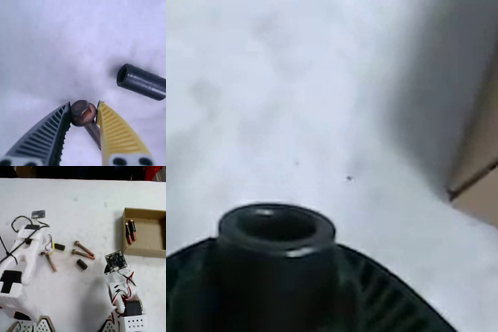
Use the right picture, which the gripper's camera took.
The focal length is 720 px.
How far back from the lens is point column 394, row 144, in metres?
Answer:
0.184 metres
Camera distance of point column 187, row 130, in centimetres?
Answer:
17.5 centimetres
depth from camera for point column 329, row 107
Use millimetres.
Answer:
185 millimetres
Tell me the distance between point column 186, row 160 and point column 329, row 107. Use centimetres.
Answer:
4.0 centimetres
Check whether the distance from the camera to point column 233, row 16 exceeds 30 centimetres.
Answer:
No
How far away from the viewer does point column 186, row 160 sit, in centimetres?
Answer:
17.1 centimetres
